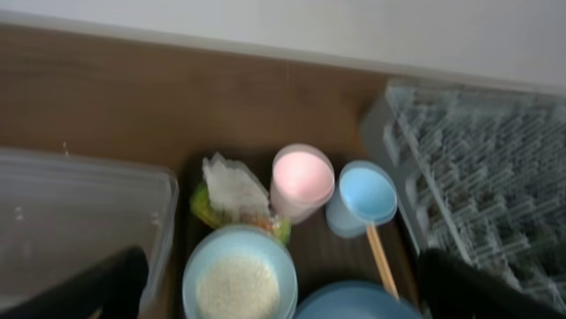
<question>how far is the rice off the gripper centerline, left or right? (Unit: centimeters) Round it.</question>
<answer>Best guess: 5cm to the left.</answer>
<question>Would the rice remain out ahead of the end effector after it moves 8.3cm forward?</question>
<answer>yes</answer>
